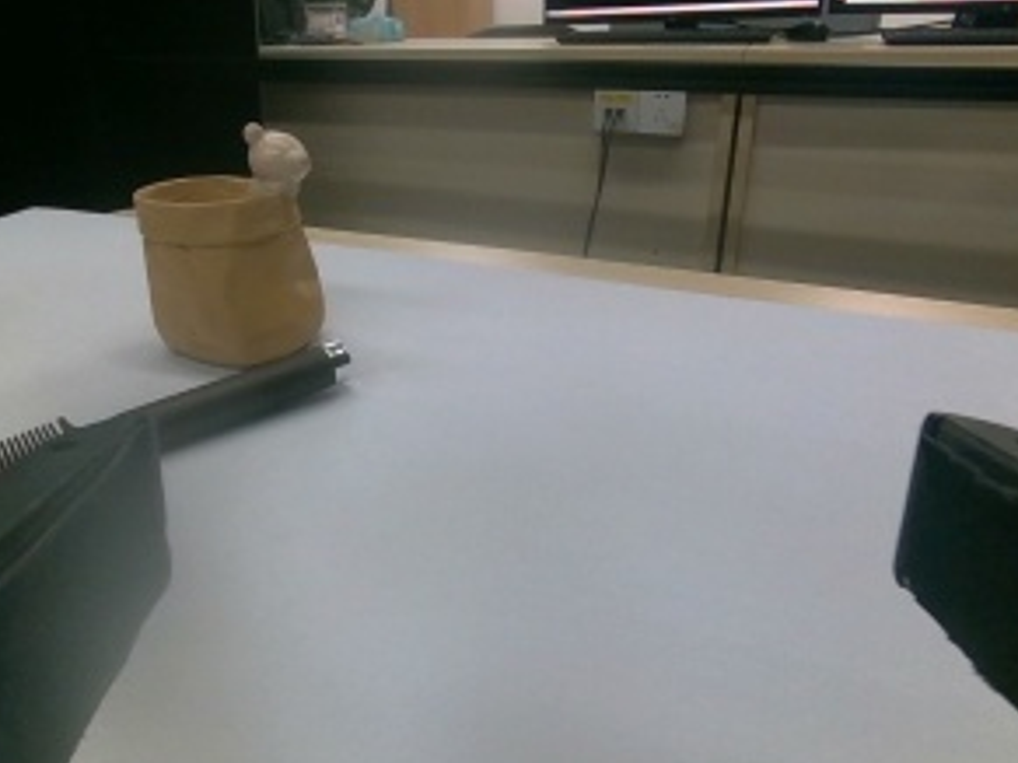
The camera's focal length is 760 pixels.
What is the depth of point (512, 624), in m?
0.21
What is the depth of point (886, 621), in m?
0.21
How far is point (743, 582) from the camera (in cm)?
22.3
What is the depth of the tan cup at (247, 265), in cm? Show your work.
Physical size ≈ 7.7 cm
Edges: (148, 283), (310, 255)
Apparent size = √((310 - 148)² + (283 - 255)²) = 164 px
Depth = focal length · physical size / apparent size = 760 · 7.7 / 164 = 35.7 cm
